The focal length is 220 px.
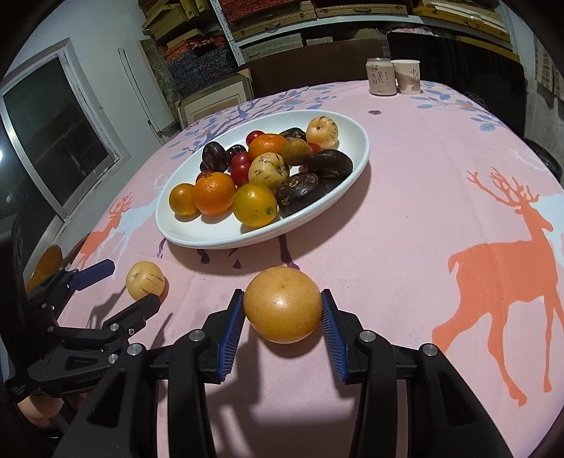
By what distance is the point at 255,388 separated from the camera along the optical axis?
0.110 meters

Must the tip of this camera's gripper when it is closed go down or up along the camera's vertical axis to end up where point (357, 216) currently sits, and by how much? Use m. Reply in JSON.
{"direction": "up", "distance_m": 0.056}

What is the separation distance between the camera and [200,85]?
4.118ft

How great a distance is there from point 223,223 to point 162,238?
0.097 meters

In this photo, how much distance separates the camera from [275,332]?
0.100 m

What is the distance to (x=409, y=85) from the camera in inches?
13.11

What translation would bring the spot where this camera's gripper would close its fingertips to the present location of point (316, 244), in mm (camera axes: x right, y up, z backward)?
(24, 33, -40)

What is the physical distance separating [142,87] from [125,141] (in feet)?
1.462

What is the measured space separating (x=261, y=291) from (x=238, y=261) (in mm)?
79

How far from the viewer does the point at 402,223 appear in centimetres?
15.6

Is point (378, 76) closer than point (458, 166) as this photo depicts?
No

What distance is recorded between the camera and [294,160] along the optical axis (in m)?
0.188

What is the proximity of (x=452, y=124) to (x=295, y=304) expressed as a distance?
364mm

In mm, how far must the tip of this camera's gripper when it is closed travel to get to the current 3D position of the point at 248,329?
37

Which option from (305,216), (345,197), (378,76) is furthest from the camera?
(378,76)

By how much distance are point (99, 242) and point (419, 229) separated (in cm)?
47.6

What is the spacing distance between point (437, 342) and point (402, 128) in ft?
0.938

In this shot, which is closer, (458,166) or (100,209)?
(458,166)

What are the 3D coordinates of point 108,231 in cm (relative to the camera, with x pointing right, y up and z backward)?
(-32.9, 1.7, -31.0)

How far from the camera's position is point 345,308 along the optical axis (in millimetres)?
130

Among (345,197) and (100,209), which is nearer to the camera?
(345,197)

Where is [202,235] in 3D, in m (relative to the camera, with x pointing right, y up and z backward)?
(-0.080, 0.005, -0.206)

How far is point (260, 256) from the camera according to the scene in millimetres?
178

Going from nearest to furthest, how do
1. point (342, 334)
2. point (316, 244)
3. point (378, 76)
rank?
point (342, 334), point (316, 244), point (378, 76)

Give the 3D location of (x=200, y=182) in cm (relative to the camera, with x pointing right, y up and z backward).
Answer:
(-8.5, 5.9, -20.3)

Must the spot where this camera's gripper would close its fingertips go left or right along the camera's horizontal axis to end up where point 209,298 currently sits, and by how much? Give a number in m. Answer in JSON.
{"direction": "left", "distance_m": 0.061}

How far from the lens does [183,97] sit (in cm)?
135.3
